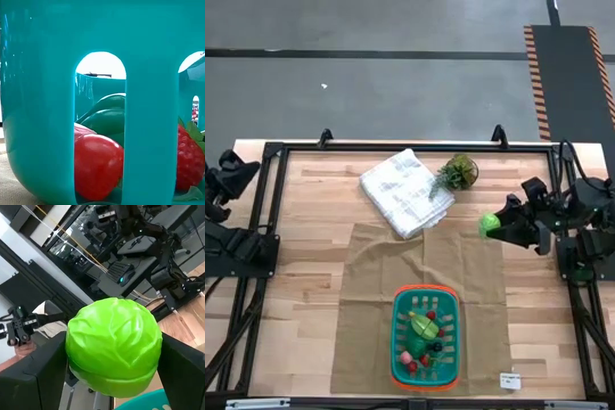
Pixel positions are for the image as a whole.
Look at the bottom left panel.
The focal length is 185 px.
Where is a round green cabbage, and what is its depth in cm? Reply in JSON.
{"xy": [115, 347], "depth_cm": 8.0}
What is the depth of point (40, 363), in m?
0.07
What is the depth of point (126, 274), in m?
1.18
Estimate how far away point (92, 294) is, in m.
3.89
